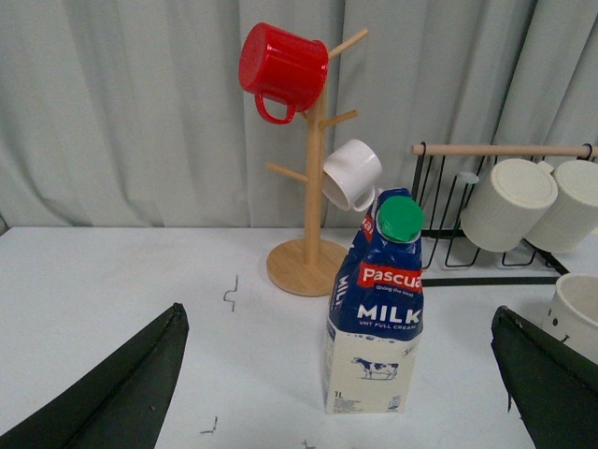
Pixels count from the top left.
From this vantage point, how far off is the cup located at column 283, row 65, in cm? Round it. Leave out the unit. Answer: 35
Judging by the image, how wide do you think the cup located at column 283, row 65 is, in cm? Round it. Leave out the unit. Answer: 9
